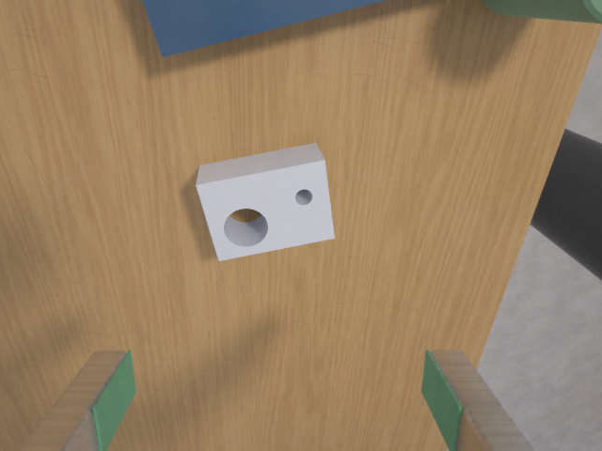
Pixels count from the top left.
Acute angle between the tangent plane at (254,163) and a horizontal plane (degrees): 90
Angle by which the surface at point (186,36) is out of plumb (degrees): 90
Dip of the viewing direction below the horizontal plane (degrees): 59
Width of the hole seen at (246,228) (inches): 1
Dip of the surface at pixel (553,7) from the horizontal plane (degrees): 90
